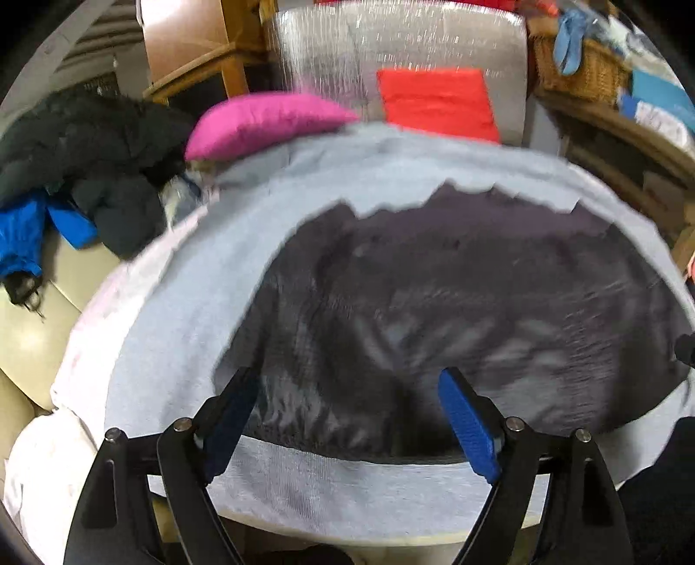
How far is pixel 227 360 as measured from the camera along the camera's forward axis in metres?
0.181

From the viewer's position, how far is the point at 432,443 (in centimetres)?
12.8

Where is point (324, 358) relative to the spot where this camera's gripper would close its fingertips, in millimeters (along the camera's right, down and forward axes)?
(-14, 4, 39)

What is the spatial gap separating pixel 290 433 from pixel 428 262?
16.8 centimetres

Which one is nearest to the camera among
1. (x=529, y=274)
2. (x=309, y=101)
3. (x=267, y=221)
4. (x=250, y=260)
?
(x=529, y=274)

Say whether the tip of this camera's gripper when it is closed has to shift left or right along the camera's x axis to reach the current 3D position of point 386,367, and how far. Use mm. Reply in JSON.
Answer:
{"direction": "right", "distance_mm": 25}

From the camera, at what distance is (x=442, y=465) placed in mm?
159

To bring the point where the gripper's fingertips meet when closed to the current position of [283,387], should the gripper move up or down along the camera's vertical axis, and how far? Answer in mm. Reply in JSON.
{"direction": "down", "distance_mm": 23}

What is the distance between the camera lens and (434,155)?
1.728 feet

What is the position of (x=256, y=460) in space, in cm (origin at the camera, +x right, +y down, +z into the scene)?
(-7.3, 13.3, 18.1)

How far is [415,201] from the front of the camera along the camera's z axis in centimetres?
39.6

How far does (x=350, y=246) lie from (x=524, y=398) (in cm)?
20.0

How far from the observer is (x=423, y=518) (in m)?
0.141

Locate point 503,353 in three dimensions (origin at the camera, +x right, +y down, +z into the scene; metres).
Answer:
(0.098, 0.034, 0.143)

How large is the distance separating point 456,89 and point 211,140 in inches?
31.80

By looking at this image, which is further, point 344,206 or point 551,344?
point 344,206

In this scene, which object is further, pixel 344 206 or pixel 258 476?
pixel 344 206

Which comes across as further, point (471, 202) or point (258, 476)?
point (471, 202)

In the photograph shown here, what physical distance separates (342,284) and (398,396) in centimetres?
10.1

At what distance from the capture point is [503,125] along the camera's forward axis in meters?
0.772

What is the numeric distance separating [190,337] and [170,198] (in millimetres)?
450

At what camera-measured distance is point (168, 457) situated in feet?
0.168

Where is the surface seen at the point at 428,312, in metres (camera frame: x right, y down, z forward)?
(0.056, 0.010, 0.177)

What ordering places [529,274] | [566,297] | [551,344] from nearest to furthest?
[551,344] < [566,297] < [529,274]

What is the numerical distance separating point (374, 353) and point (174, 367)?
0.222m

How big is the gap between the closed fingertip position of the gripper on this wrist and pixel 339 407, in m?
0.035

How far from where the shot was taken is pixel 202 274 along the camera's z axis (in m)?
0.348
